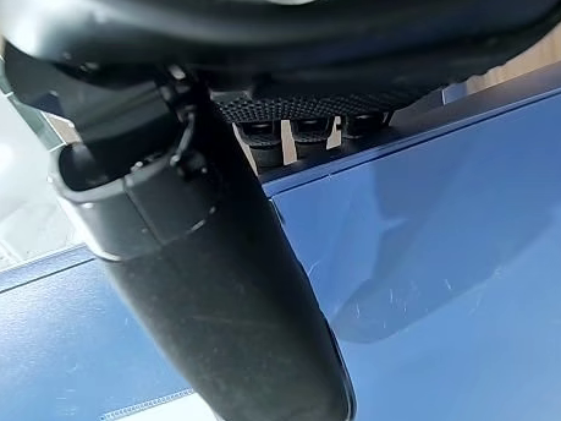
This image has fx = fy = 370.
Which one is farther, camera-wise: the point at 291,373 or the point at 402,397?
point at 402,397

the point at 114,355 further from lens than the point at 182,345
Yes.

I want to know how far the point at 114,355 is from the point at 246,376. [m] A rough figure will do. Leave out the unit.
0.09

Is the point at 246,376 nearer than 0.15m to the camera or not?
Yes.

